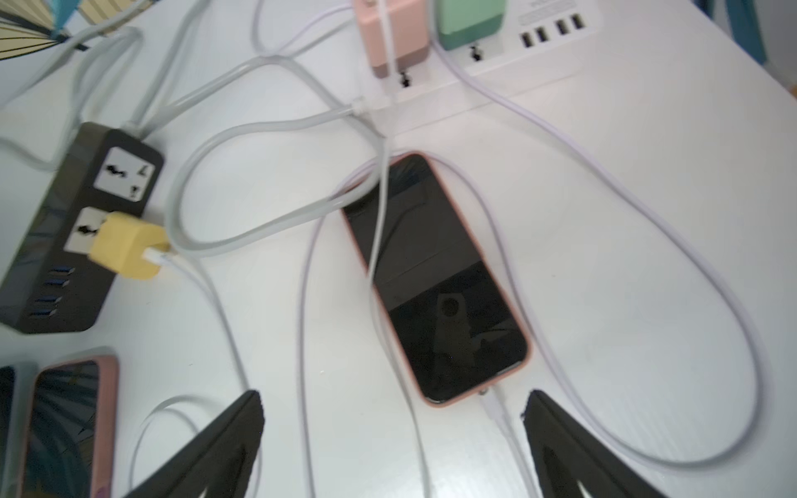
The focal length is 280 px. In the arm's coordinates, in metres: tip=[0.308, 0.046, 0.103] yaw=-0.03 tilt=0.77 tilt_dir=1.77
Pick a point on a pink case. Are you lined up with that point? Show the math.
Pink case: pixel (436, 279)
Where the gripper would land if lowered straight down: (421, 372)
Gap right in the picture ≈ 0.010 m
Gap up in the picture ≈ 0.053 m
Picture right, in the arm's axes = (cos(yaw), sin(yaw)) = (cos(-0.03), sin(-0.03)) = (1.000, -0.030)
Picture up, in the arm's axes = (-sin(yaw), cos(yaw)) = (0.030, 1.000)
Move = gap right * picture right + gap up * picture up = 0.010 * (1.000, -0.030) + 0.053 * (0.030, 1.000) = (0.012, 0.053) m
Goal = tip + move = (0.308, 0.046) + (0.012, 0.053) = (0.320, 0.099) m
Length of the move = sqrt(0.012^2 + 0.053^2) = 0.054 m
Lined up (within 0.02 m)? 0.054 >= 0.02, so no
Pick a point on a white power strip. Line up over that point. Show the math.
White power strip: pixel (538, 38)
Where the gripper would land if lowered straight down: (421, 372)
Gap right in the picture ≈ 0.085 m
Gap up in the picture ≈ 0.200 m
Picture right, in the arm's axes = (cos(yaw), sin(yaw)) = (cos(-0.03), sin(-0.03)) = (1.000, -0.030)
Picture up, in the arm's axes = (-sin(yaw), cos(yaw)) = (0.030, 1.000)
Move = gap right * picture right + gap up * picture up = 0.085 * (1.000, -0.030) + 0.200 * (0.030, 1.000) = (0.091, 0.197) m
Goal = tip + move = (0.308, 0.046) + (0.091, 0.197) = (0.399, 0.243) m
Length of the move = sqrt(0.091^2 + 0.197^2) = 0.217 m
Already lined up (within 0.02 m)? 0.217 >= 0.02, so no
